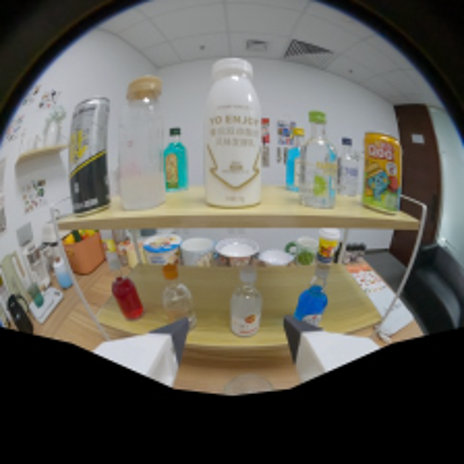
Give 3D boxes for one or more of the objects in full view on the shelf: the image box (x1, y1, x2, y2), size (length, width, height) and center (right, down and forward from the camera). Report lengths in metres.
- clear glass bottle: [230, 265, 263, 338], [0.036, 0.022, 0.098], [0.016, 0.091, 0.199] m
- blue liquid bottle: [294, 276, 327, 327], [0.041, 0.021, 0.074], [0.100, 0.102, 0.200] m
- clear glass bottle: [162, 265, 197, 329], [0.036, 0.023, 0.097], [-0.066, 0.091, 0.204] m

